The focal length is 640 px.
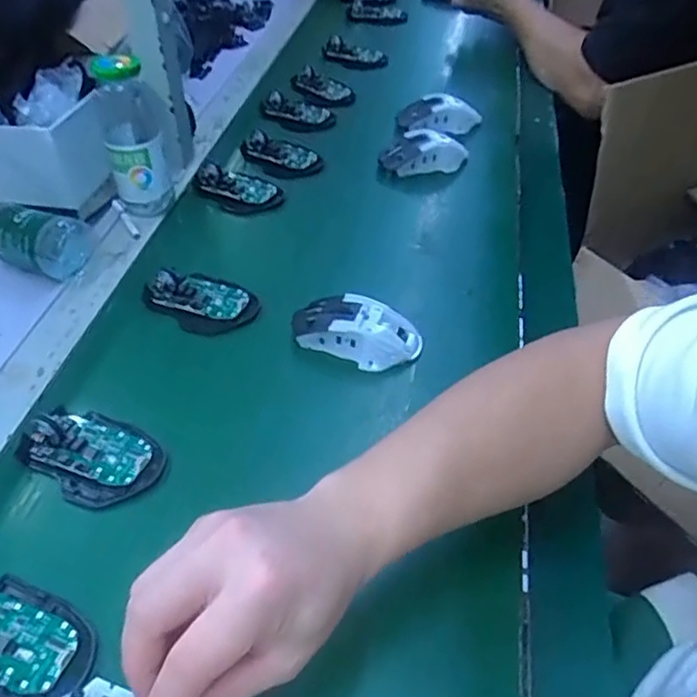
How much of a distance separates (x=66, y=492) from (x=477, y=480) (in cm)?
30.5

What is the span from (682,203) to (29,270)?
816mm

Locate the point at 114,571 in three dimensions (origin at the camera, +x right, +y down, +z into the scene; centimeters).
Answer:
(-15.9, 15.2, 42.7)

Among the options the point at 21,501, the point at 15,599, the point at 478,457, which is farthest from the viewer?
the point at 21,501

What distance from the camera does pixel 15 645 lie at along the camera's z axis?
0.384m

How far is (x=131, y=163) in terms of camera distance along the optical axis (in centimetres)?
69.1

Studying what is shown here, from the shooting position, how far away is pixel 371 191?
79.4cm

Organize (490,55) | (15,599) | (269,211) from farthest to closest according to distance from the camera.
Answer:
(490,55) → (269,211) → (15,599)

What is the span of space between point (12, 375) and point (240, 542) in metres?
0.382

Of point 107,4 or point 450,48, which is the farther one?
point 450,48

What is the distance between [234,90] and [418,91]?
28.2cm

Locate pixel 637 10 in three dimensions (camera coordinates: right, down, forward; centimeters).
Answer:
(37.6, -43.9, 86.2)

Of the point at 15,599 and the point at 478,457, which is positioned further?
the point at 15,599

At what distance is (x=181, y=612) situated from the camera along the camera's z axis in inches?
10.75

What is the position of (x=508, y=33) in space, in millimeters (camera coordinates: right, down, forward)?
(252, -497, 1041)

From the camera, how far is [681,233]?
913 millimetres

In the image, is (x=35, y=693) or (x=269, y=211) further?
(x=269, y=211)

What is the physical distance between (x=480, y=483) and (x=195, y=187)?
55.9cm

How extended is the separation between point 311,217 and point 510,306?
258mm

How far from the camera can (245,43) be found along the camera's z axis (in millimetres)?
1129

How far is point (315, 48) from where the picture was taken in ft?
3.521

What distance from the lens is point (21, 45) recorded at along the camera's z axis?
71.8cm

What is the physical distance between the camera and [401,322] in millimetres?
585
